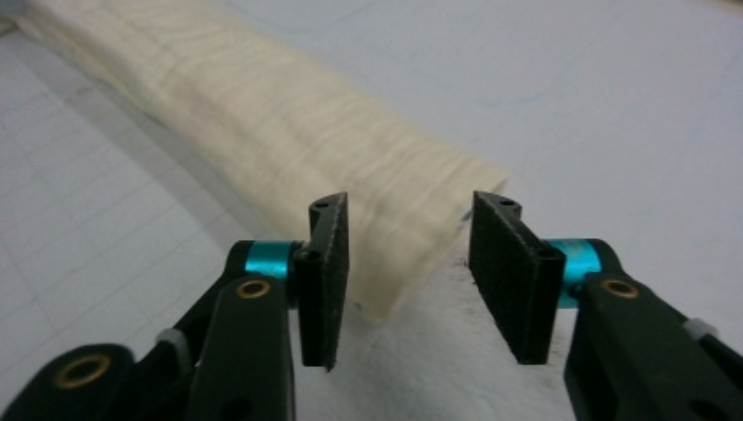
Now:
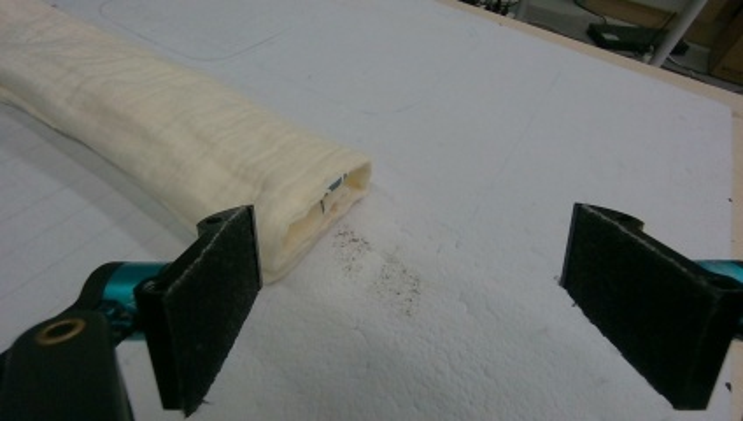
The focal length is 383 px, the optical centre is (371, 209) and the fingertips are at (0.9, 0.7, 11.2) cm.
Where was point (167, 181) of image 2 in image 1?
[262, 190]
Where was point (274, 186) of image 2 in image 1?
[393, 212]
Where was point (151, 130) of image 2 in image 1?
[246, 125]
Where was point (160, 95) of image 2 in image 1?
[255, 80]
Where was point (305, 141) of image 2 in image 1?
[423, 145]
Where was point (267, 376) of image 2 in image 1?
out of view
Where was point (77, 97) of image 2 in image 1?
[171, 80]
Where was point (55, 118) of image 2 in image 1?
[145, 101]
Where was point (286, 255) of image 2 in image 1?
[403, 295]
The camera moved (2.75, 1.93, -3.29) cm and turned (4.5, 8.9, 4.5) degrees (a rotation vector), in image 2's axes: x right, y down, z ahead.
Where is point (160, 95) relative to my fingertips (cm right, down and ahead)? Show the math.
Match in image 1: (255, 80)
Lens distortion: small
With the camera's turn undone = (255, 80) rotated by (-4.5, -8.9, -4.5) degrees = (181, 118)
Shift in y = 118 - 95 = 23 px
Pixels from centre = 118 - 209 = -91 px
Depth = (focal length * move down - pixels from centre * move ahead) / shift = (383 * 1.93 - (-91) * (-3.29)) / 23 = (739.19 - 299.39) / 23 = 439.8 / 23 = 19.1 cm
Right of the camera = (x - centre x) * depth / focal length = (160 - 371) * 19.1 / 383 = -10.5 cm
Down from the camera = (y - centre y) * depth / focal length = (95 - 209) * 19.1 / 383 = -5.7 cm
From the fingertips = (right, down, depth) - fingertips = (-10.5, -5.7, 19.1) - (0.9, 0.7, 11.2) = (-11.4, -6.4, 7.9) cm
Between the fingers? no
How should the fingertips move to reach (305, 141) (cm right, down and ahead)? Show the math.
Match in image 1: (423, 145)
Lens distortion: small
With the camera's turn undone = (423, 145) rotated by (-4.5, -8.9, -4.5) degrees = (359, 175)
Shift in x = 359 - 305 = 54 px
Pixels from centre = 359 - 371 = -12 px
Depth = (focal length * move right - pixels from centre * move ahead) / shift = (383 * 2.75 - (-12) * (-3.29)) / 54 = (1053.25 - 39.48) / 54 = 1013.77 / 54 = 18.8 cm
Right of the camera = (x - centre x) * depth / focal length = (305 - 371) * 18.8 / 383 = -3.2 cm
Down from the camera = (y - centre y) * depth / focal length = (141 - 209) * 18.8 / 383 = -3.3 cm
From the fingertips = (right, down, depth) - fingertips = (-3.2, -3.3, 18.8) - (0.9, 0.7, 11.2) = (-4.1, -4.0, 7.6) cm
Between the fingers? no
